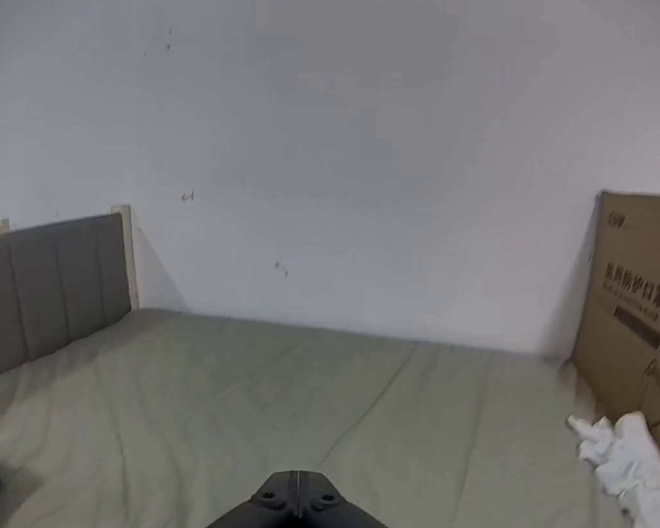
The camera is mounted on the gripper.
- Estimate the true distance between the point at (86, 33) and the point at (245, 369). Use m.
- about 1.491 meters
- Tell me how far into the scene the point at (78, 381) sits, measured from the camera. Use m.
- about 0.675 meters
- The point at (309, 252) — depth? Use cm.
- about 110.1 centimeters
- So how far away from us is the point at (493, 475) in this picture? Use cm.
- about 47.9 centimeters
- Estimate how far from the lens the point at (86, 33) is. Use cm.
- about 112.1 centimeters
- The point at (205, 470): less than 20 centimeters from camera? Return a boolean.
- false
